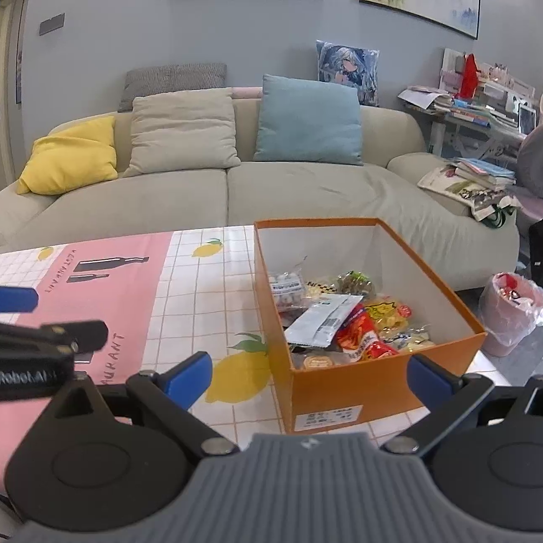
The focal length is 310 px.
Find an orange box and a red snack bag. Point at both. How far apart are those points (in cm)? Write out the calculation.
Orange box: pixel (365, 391), depth ≈ 28.3 cm
Red snack bag: pixel (358, 340), depth ≈ 37.2 cm
Offset in the image plane ≈ 3.4 cm
Depth offset = 37.2 − 28.3 = 8.9 cm
Total distance = √(offset in the image plane² + depth offset²) = √(3.4² + 8.9²) = 9.5 cm
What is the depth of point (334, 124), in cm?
119.4
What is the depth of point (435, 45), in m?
1.321
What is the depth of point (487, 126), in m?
1.029
